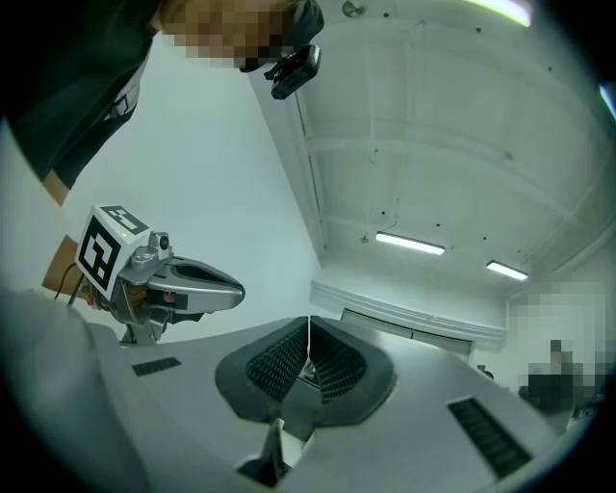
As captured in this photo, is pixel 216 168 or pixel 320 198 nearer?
pixel 216 168

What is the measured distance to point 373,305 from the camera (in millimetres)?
2933

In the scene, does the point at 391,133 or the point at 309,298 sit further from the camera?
the point at 309,298

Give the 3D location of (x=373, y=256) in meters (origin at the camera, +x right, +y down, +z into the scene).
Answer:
(1.672, 0.266, 3.550)

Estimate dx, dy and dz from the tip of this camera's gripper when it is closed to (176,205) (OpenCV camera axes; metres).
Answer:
(-0.773, -0.294, 0.566)

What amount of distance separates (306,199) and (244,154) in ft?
5.54

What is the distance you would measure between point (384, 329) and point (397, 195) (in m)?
2.94

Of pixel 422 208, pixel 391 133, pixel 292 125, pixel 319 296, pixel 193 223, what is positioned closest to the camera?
pixel 193 223

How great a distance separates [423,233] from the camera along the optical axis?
2.45 meters

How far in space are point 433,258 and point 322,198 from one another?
9.247 ft

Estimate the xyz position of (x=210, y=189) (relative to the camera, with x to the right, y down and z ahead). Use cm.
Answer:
(-67.4, -39.1, 85.3)

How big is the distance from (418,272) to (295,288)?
2.91 meters

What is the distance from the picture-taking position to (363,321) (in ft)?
10.48

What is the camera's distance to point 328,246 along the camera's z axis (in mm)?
4034

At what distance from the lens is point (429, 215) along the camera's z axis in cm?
212.4

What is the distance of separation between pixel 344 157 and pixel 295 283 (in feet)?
7.38

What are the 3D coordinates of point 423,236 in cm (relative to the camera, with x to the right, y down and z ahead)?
(233.1, -19.9, 250.1)

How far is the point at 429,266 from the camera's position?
2876mm

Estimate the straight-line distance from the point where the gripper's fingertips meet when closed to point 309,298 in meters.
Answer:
3.44

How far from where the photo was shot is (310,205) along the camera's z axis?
282.1cm

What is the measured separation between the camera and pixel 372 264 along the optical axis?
3441 millimetres

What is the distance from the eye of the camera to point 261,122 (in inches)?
42.59

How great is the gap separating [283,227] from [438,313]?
3.60m

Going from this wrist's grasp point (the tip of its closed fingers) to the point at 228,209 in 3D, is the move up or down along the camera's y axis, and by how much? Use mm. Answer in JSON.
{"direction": "up", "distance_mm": 338}

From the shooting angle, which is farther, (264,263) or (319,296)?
(319,296)

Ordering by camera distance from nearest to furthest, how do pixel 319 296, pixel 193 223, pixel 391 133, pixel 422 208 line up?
pixel 193 223 < pixel 391 133 < pixel 422 208 < pixel 319 296

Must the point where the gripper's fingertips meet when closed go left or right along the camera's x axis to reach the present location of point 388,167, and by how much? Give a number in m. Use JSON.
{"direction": "right", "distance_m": 1.215}
